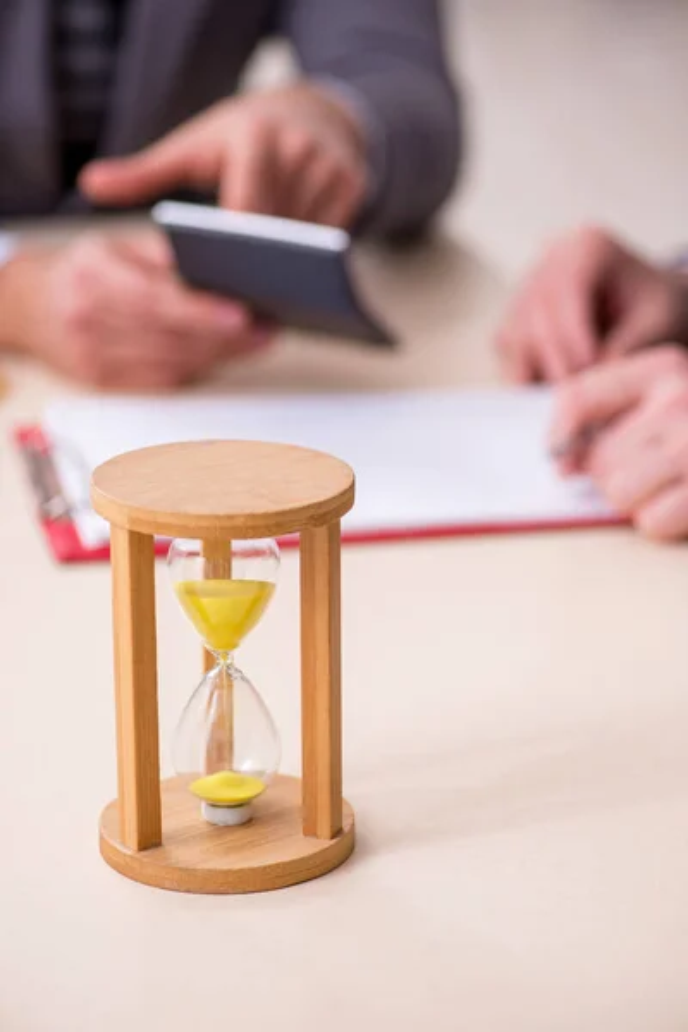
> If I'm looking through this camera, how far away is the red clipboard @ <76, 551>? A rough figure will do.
roughly 1037 mm
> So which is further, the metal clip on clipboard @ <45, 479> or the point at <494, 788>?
the metal clip on clipboard @ <45, 479>
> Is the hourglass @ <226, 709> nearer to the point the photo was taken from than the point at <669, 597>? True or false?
true
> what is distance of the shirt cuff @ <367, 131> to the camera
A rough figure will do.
roughly 1559 mm
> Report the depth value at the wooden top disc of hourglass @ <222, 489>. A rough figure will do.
roughly 781 mm
